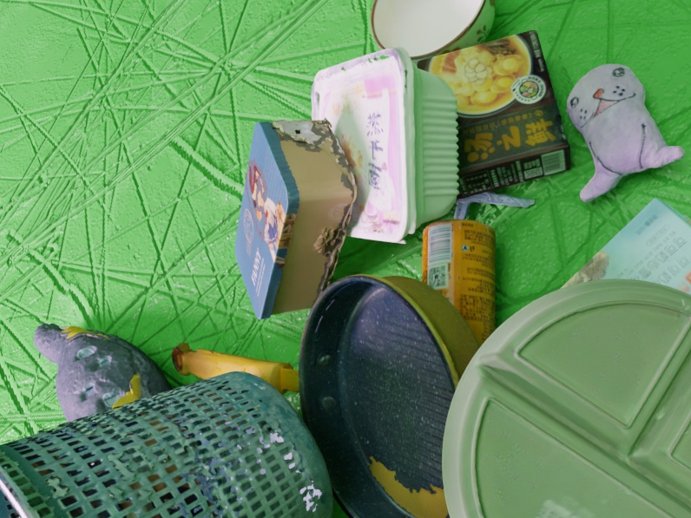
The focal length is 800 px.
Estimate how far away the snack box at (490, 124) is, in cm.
65.4
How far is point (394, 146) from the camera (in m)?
0.598
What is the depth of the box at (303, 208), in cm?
66.4
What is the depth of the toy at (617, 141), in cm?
61.9
